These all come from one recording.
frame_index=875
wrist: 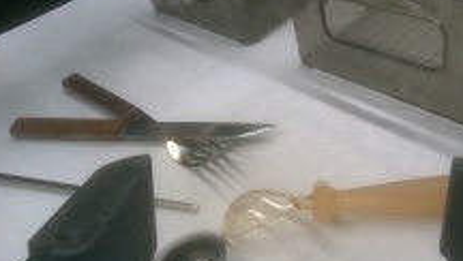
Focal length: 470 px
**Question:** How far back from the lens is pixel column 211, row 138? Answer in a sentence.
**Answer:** The distance between the camera and pixel column 211, row 138 comes out to 11.4 in.

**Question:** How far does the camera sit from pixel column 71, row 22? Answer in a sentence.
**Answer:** Looking through the camera, pixel column 71, row 22 is about 19.7 in away.

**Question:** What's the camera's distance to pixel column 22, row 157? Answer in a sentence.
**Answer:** The distance between the lens and pixel column 22, row 157 is 13.3 in.

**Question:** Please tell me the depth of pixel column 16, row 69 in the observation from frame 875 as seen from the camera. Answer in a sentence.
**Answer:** The estimated depth of pixel column 16, row 69 in the observation from frame 875 from the camera is 17.6 in.

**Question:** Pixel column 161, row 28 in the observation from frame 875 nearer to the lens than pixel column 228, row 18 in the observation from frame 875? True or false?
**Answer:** False.

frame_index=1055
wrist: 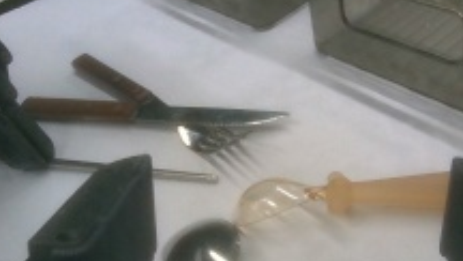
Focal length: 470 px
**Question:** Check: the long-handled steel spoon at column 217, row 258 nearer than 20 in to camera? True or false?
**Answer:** True.

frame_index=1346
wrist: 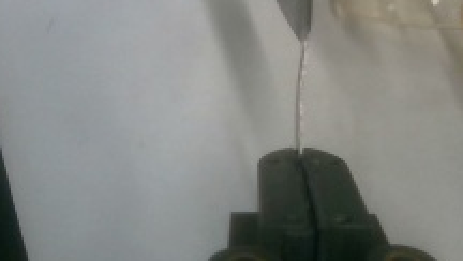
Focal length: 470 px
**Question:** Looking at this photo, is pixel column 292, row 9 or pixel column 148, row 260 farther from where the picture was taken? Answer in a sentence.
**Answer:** Ranking pixel column 292, row 9 and pixel column 148, row 260 by depth, the farther comes out as pixel column 148, row 260.

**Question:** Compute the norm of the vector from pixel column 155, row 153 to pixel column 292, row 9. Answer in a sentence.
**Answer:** A string stretched from pixel column 155, row 153 to pixel column 292, row 9 would measure 2.4 in.

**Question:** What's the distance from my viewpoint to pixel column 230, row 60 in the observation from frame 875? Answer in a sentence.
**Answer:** The estimated depth of pixel column 230, row 60 in the observation from frame 875 from the camera is 14.5 in.

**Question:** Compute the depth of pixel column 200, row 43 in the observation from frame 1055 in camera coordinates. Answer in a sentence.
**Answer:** The scene depth at pixel column 200, row 43 in the observation from frame 1055 is 14.9 in.

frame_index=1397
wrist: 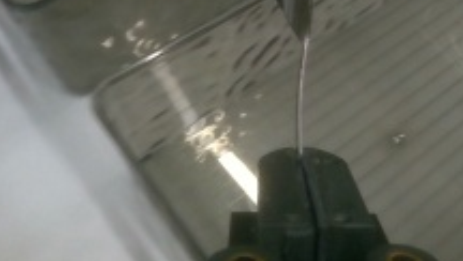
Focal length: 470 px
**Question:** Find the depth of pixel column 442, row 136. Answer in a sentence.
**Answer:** Pixel column 442, row 136 sits 10.2 in from the camera.

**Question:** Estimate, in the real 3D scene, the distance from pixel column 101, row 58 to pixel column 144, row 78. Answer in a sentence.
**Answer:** The estimated distance from pixel column 144, row 78 to pixel column 101, row 58 is 1.1 in.

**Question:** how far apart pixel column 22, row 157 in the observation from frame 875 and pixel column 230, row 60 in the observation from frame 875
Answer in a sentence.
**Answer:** Pixel column 22, row 157 in the observation from frame 875 and pixel column 230, row 60 in the observation from frame 875 are 6.6 in apart.

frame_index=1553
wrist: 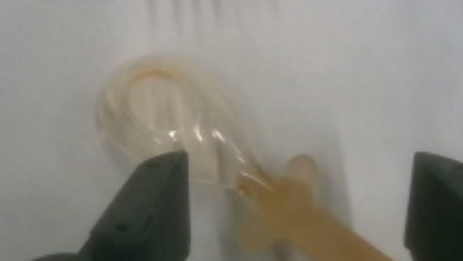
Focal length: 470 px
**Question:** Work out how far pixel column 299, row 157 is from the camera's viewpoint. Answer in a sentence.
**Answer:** Seen from the camera, pixel column 299, row 157 lies at a depth of 5.0 in.

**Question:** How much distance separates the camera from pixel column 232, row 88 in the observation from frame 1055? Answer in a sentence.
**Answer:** The distance between the camera and pixel column 232, row 88 in the observation from frame 1055 comes out to 12.8 in.

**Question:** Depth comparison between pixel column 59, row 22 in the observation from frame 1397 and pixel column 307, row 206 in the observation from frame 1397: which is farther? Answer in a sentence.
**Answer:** From the camera's viewpoint, the farther of pixel column 59, row 22 in the observation from frame 1397 and pixel column 307, row 206 in the observation from frame 1397 is pixel column 59, row 22 in the observation from frame 1397.

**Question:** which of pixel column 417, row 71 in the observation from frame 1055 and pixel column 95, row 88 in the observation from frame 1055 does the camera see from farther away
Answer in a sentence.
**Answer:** Of the two, pixel column 417, row 71 in the observation from frame 1055 and pixel column 95, row 88 in the observation from frame 1055, the farther is pixel column 95, row 88 in the observation from frame 1055.

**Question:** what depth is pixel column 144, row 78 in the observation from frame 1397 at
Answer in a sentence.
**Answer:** The camera is separated from pixel column 144, row 78 in the observation from frame 1397 by 10.6 in.

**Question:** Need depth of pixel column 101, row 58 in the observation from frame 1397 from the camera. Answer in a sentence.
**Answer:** The picture puts pixel column 101, row 58 in the observation from frame 1397 at a depth of 10.0 in.

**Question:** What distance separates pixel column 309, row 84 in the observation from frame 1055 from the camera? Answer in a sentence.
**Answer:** The range from the camera to pixel column 309, row 84 in the observation from frame 1055 is 12.1 in.

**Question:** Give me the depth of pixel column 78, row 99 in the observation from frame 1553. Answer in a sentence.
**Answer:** Pixel column 78, row 99 in the observation from frame 1553 has a depth from the camera of 4.9 in.

